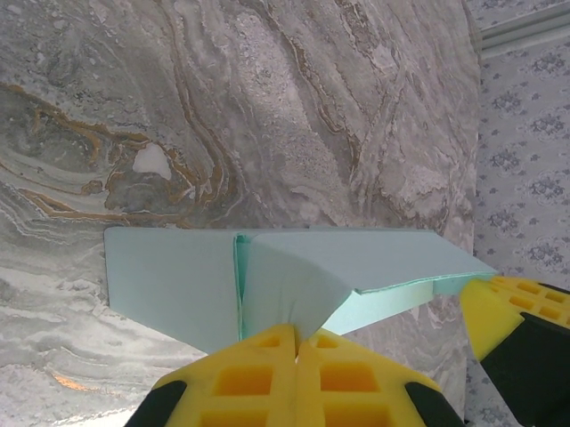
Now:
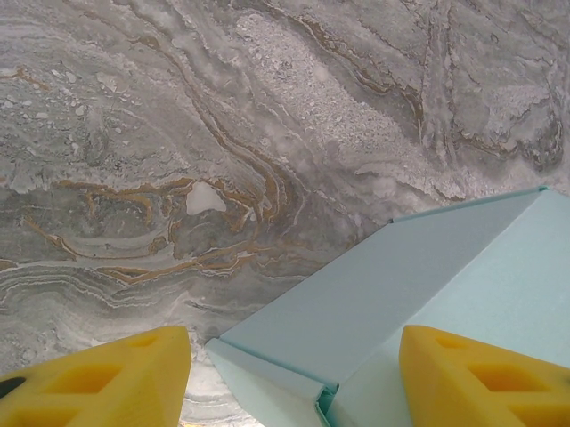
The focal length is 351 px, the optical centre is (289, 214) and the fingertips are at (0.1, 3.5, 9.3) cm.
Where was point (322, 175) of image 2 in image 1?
[263, 181]
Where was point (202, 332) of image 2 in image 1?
[106, 287]
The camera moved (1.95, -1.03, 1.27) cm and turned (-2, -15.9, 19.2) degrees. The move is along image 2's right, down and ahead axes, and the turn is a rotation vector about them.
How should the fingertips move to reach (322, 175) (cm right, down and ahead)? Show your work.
Match in image 1: (263, 181)
Lens distortion: small
Without the rotation = (263, 181) rotated by (2, 15.9, -19.2) degrees = (348, 162)
Parallax in x = 348 - 322 = 26 px
Pixels from centre = 348 - 289 = 59 px
Depth = (focal length * move right - pixels from centre * move ahead) / parallax = (351 * 1.95 - 59 * 1.27) / 26 = (684.45 - 74.93) / 26 = 609.52 / 26 = 23.4 cm
Right of the camera = (x - centre x) * depth / focal length = (322 - 289) * 23.4 / 351 = 2.2 cm
Down from the camera = (y - centre y) * depth / focal length = (175 - 214) * 23.4 / 351 = -2.6 cm
Offset = (right, down, depth) - fingertips = (2.2, -2.6, 23.4) - (0.1, 3.5, 9.3) = (2.1, -6.1, 14.1) cm
Between the fingers? no
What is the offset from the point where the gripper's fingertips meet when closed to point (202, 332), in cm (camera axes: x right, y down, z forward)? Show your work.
Match in image 1: (106, 287)
Lens distortion: small
Without the rotation = (106, 287) rotated by (2, 15.9, -19.2) degrees = (244, 304)
Parallax in x = 244 - 202 = 42 px
Pixels from centre = 244 - 289 = -45 px
Depth = (focal length * move right - pixels from centre * move ahead) / parallax = (351 * 1.95 - (-45) * 1.27) / 42 = (684.45 - (-57.15)) / 42 = 741.6 / 42 = 17.7 cm
Right of the camera = (x - centre x) * depth / focal length = (202 - 289) * 17.7 / 351 = -4.4 cm
Down from the camera = (y - centre y) * depth / focal length = (332 - 214) * 17.7 / 351 = 6.0 cm
Offset = (right, down, depth) - fingertips = (-4.4, 6.0, 17.7) - (0.1, 3.5, 9.3) = (-4.5, 2.5, 8.4) cm
Between the fingers? no
